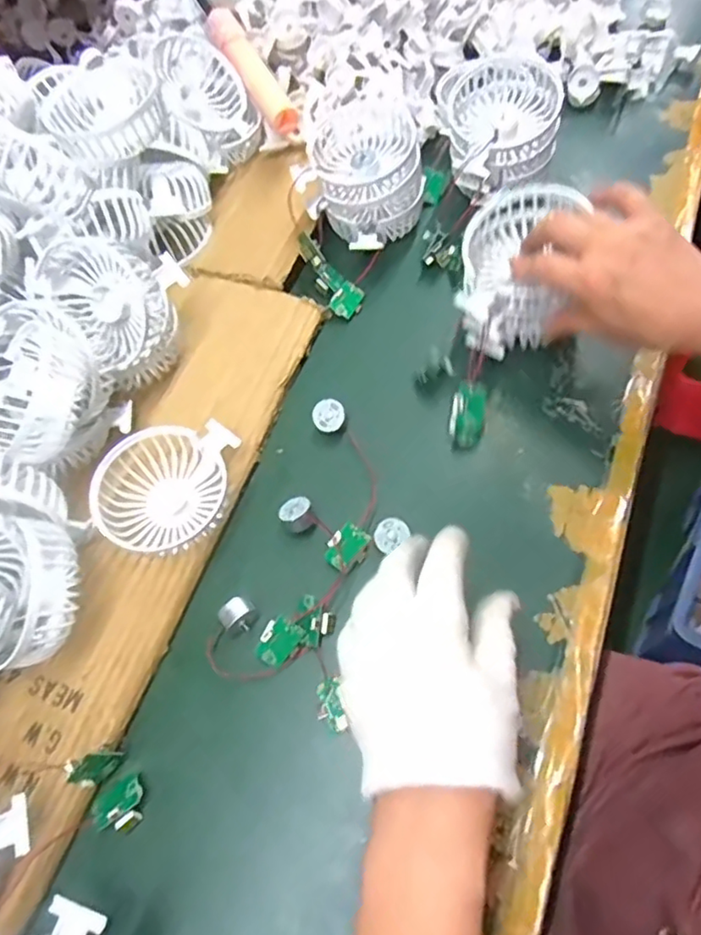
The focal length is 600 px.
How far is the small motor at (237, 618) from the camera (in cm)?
38.2
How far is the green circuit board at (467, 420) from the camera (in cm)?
42.1
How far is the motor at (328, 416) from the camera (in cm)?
44.0
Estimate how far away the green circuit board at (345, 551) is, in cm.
39.4
